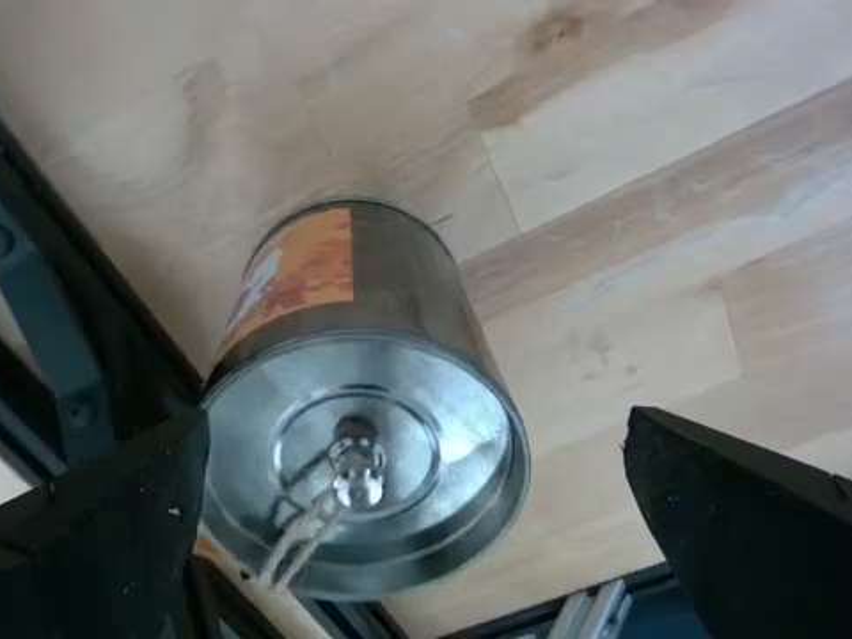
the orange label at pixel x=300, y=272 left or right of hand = left
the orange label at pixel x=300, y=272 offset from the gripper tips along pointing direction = 47mm
